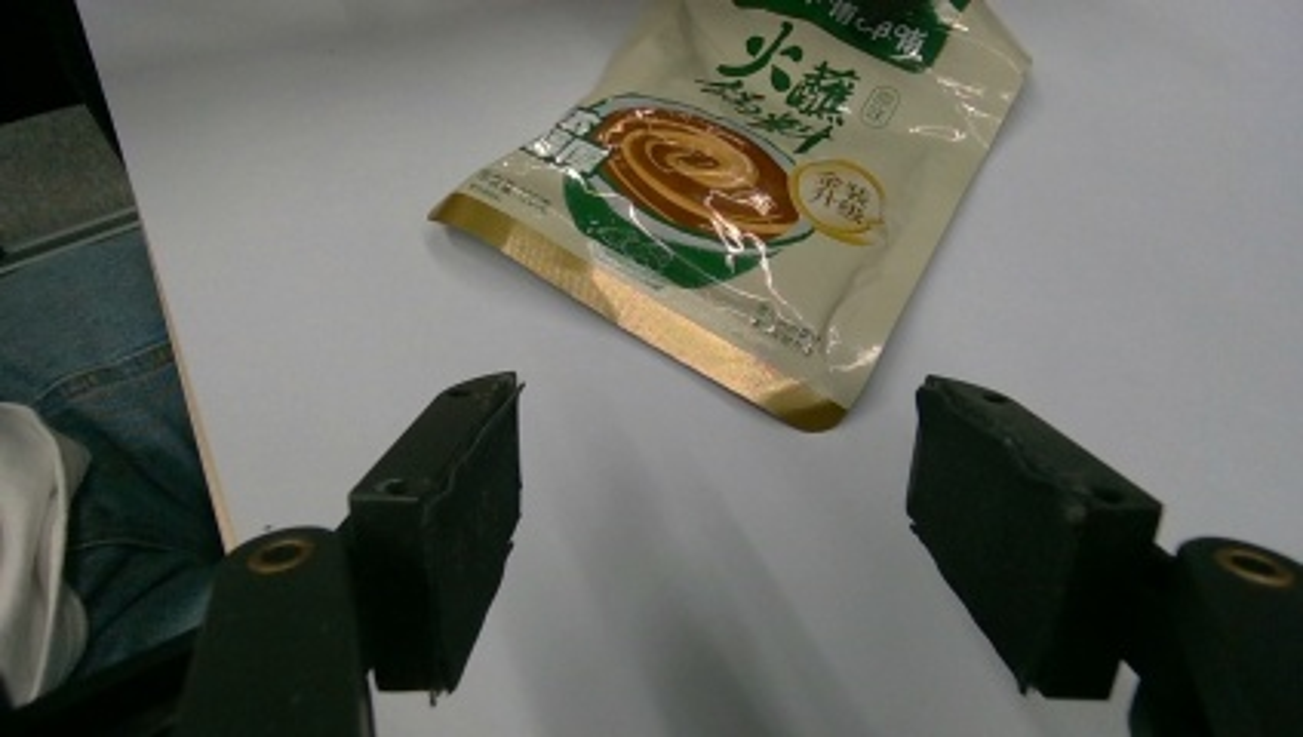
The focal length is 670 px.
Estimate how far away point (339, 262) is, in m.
0.191
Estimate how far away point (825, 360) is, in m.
0.158
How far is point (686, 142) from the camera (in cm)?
18.1
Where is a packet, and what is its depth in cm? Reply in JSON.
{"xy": [726, 201], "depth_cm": 17.2}
